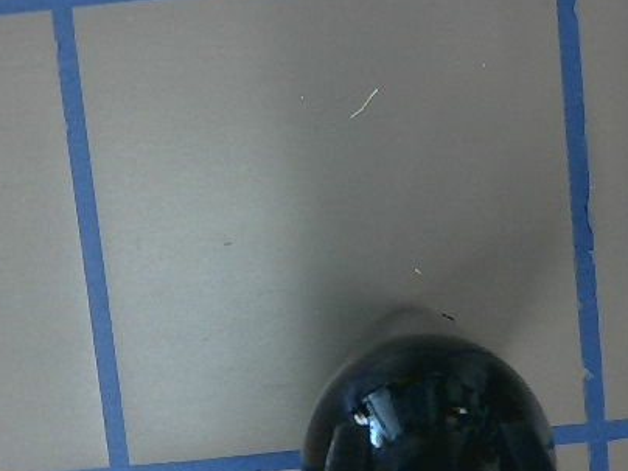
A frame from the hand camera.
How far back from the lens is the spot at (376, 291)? 35.6 centimeters
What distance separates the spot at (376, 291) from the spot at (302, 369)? 5.4 centimeters
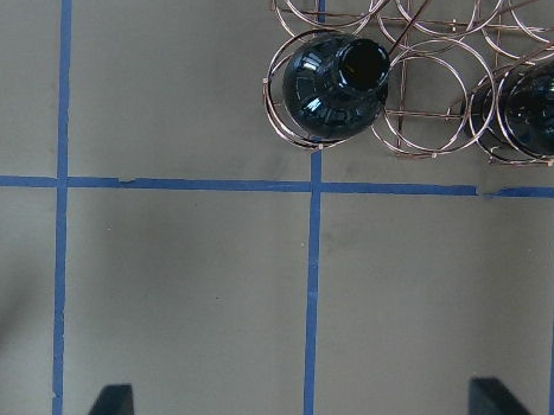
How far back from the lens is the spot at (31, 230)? 52.6 centimeters
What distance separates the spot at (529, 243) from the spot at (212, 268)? 30.6 centimeters
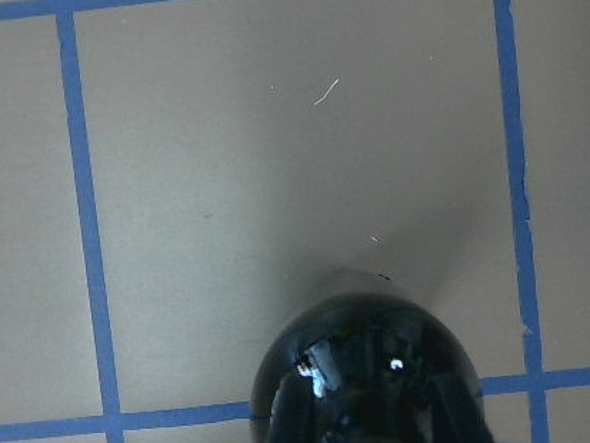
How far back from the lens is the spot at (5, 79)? 37.4 centimeters
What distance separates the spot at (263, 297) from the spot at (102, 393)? 10.9 centimeters
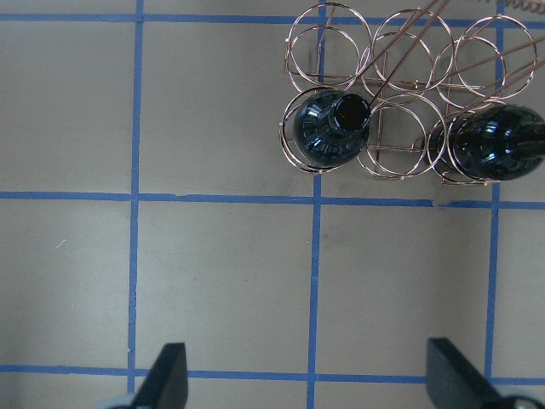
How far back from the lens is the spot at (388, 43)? 52.3 centimeters
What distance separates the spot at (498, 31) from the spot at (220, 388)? 60.8 centimeters
